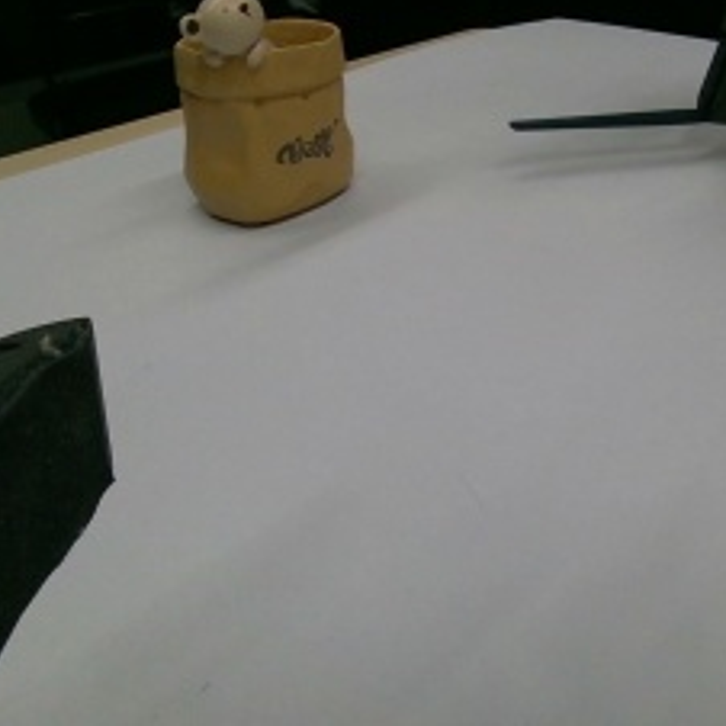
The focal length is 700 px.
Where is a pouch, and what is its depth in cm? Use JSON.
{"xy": [265, 117], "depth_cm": 30.7}
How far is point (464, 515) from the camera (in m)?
0.19
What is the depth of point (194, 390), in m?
0.23
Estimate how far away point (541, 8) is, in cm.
118.0
